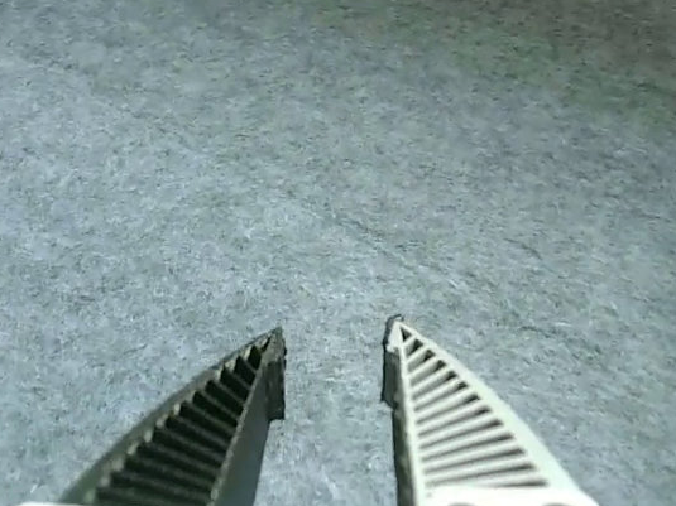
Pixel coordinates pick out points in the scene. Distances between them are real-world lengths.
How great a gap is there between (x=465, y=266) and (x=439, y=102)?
0.108 meters

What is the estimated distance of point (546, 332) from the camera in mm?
224

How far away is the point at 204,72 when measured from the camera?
0.317 meters

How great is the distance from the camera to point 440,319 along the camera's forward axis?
22.6 cm

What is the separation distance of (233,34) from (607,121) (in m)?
0.214

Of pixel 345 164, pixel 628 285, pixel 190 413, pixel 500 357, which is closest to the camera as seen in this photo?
pixel 190 413

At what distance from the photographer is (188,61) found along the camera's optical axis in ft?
1.058

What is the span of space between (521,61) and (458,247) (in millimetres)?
145

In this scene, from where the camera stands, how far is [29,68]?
31.6 cm

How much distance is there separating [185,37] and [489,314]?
0.241 metres

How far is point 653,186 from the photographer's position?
0.901ft

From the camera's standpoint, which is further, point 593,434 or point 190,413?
point 593,434

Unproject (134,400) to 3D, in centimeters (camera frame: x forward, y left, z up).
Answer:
(20.0, 7.2, -5.3)

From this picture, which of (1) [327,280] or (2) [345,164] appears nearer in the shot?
(1) [327,280]

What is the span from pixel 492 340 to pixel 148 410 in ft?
0.425

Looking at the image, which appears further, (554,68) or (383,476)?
(554,68)

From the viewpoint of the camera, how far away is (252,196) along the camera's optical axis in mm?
262

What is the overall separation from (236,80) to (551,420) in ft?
0.755

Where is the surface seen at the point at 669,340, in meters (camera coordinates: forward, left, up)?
(0.225, -0.127, -0.034)

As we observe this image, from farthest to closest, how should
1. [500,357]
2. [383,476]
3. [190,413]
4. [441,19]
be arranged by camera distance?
[441,19], [500,357], [383,476], [190,413]

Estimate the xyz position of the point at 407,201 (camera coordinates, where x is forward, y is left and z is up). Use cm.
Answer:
(26.3, -3.2, 2.4)

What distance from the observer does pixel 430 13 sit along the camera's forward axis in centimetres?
35.8

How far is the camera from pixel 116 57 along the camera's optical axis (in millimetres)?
323
